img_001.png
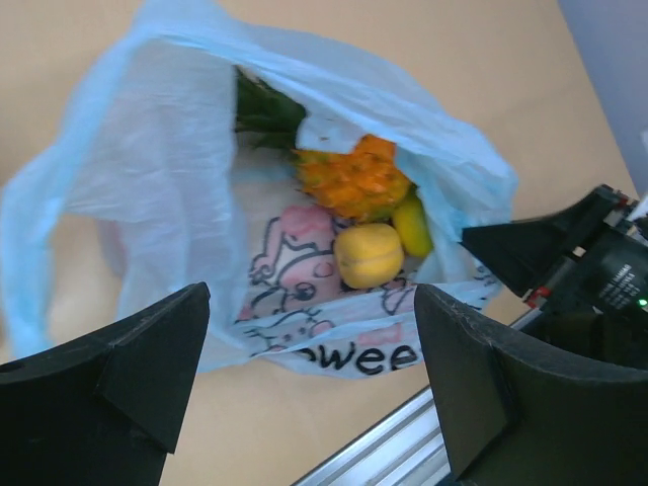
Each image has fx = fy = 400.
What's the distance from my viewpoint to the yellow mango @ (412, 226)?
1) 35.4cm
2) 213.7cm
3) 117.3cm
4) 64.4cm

1

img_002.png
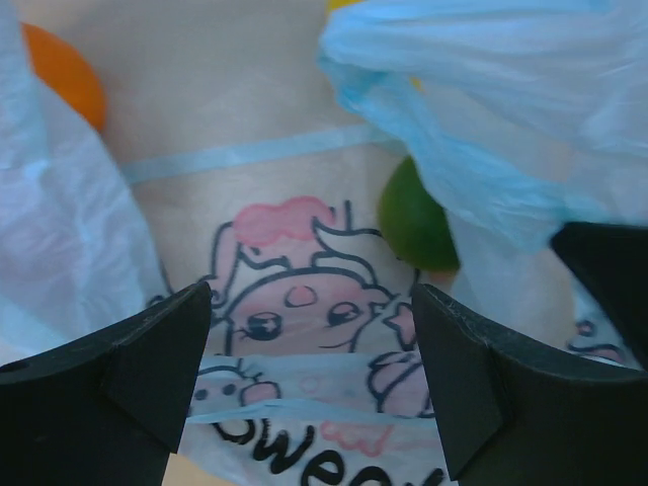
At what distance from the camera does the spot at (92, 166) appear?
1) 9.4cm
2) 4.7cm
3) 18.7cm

3

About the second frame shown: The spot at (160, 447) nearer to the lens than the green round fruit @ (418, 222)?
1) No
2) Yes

2

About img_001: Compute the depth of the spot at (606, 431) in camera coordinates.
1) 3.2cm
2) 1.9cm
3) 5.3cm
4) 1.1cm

3

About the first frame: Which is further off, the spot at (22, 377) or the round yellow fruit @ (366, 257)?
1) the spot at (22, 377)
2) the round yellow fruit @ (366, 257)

2

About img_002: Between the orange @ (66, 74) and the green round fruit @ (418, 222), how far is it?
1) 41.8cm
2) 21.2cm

2

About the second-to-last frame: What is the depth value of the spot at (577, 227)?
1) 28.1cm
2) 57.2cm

1

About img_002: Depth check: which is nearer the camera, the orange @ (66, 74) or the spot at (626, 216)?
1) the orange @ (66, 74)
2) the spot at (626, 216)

2

